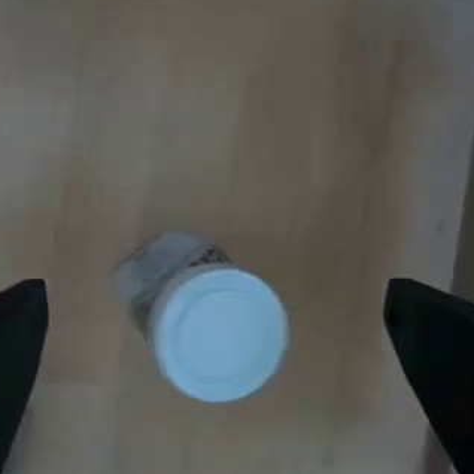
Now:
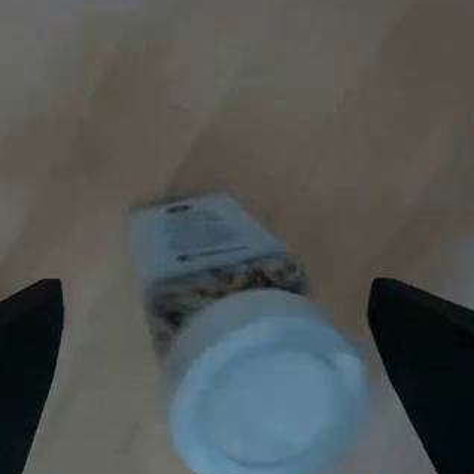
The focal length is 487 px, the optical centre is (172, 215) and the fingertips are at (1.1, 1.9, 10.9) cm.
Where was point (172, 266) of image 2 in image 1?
[140, 287]
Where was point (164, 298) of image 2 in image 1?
[139, 306]
